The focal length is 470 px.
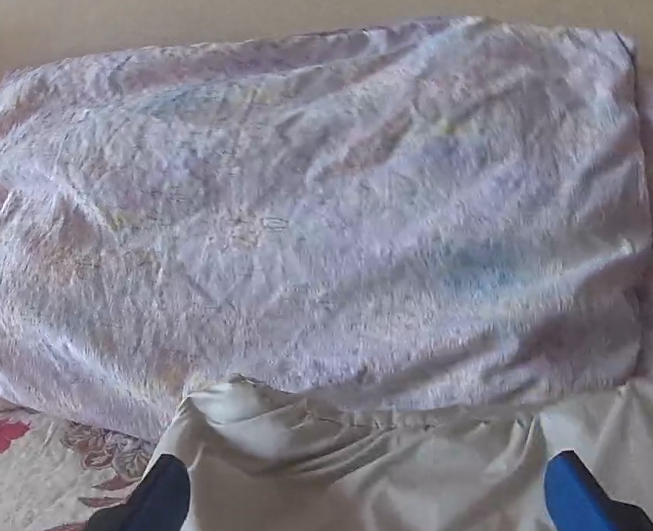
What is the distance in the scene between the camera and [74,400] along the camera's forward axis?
1.020 feet

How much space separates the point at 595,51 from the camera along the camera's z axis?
0.34m

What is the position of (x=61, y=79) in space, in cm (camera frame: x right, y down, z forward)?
(-26.1, -19.0, 38.4)

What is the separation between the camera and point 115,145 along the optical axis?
1.099 feet

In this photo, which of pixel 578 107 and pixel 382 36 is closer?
pixel 578 107

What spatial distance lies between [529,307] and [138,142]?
0.30 meters

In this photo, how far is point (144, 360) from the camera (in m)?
0.31

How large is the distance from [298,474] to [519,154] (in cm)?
25.1

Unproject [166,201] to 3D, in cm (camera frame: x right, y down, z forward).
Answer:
(-12.0, -5.0, 33.7)

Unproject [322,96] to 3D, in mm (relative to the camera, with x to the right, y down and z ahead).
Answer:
(-5, -124, 329)

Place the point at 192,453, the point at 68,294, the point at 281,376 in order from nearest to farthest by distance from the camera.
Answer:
the point at 192,453 → the point at 281,376 → the point at 68,294

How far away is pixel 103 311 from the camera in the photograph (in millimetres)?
322

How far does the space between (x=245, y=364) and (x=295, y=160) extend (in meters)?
0.14

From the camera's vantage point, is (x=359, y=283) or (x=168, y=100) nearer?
(x=359, y=283)

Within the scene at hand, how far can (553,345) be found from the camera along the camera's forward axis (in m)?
0.28

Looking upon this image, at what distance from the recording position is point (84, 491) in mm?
272

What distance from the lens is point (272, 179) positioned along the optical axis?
12.91 inches

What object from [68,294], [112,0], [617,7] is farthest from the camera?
[112,0]

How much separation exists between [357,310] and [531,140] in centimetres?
17.3

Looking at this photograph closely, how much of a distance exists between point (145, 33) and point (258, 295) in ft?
1.07

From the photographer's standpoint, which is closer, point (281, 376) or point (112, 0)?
point (281, 376)

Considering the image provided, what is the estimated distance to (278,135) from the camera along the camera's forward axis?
32.0 cm

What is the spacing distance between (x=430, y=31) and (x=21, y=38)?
0.47m
